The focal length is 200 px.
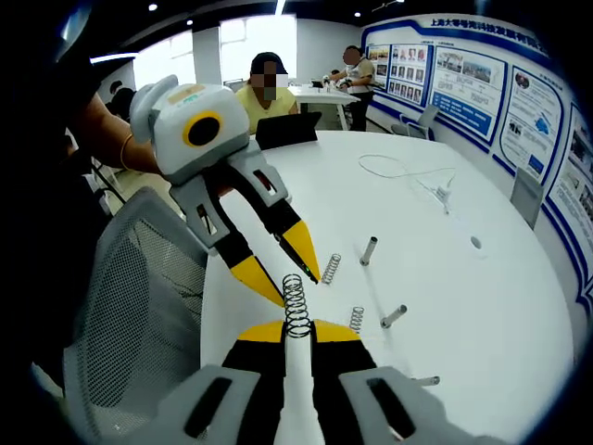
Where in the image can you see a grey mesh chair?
(140,314)

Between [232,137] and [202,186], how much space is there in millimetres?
45

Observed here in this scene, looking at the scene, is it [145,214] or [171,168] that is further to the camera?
[145,214]

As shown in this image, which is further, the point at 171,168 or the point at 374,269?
the point at 374,269

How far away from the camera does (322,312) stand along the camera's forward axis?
25.4 centimetres

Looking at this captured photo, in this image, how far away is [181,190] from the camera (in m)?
0.133

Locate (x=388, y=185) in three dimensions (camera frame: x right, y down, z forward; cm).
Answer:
(24.0, -11.8, 48.0)

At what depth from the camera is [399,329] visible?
22.8 centimetres

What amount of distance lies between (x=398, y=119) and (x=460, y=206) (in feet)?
10.605

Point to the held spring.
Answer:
[296,306]

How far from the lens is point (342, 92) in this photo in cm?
223.4

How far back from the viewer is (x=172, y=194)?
0.430 ft

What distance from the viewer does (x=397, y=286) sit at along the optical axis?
0.279 meters

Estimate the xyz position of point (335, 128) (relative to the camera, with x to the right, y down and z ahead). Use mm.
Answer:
(523, -1471, 2538)

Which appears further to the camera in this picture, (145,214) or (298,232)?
(145,214)

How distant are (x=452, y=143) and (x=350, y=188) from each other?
2436mm

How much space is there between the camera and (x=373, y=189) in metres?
0.464

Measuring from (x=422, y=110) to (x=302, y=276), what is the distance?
10.331 ft

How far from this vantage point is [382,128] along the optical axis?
11.056ft
